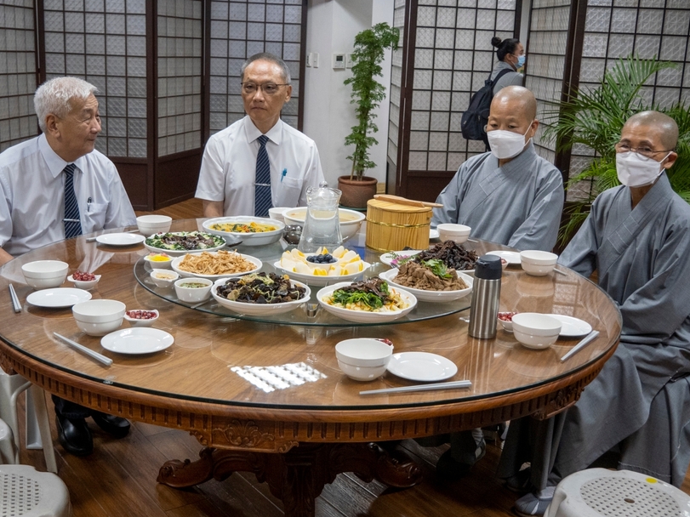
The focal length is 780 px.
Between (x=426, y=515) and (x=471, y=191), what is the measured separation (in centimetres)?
137

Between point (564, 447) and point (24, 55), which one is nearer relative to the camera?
point (564, 447)

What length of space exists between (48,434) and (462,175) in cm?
193

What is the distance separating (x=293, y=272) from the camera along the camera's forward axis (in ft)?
7.05

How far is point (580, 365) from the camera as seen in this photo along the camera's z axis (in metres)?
1.78

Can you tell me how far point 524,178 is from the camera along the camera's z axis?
3.16 meters

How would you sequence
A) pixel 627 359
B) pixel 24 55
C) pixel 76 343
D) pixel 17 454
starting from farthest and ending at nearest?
pixel 24 55 > pixel 627 359 > pixel 17 454 > pixel 76 343

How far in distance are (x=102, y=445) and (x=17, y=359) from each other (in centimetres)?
130

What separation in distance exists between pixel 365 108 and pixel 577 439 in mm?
5202

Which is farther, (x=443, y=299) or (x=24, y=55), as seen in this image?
(x=24, y=55)

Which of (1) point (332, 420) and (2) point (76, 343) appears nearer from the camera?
(1) point (332, 420)

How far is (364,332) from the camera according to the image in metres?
1.95

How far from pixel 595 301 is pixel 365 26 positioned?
18.9 feet

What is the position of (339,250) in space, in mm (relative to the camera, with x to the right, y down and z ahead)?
(-15, -24, 2310)

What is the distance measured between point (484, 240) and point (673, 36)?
11.6 ft

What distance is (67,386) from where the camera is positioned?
5.50ft

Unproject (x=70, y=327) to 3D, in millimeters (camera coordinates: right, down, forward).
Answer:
(-677, 171, 1913)

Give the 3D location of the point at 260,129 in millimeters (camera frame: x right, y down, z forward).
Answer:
(-377, -577, 3482)

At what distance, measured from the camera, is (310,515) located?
2194 millimetres

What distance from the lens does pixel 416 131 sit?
7.05 meters

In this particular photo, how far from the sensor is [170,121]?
7177 millimetres

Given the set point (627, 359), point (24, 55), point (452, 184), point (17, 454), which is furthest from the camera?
point (24, 55)

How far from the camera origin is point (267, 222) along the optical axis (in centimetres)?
277
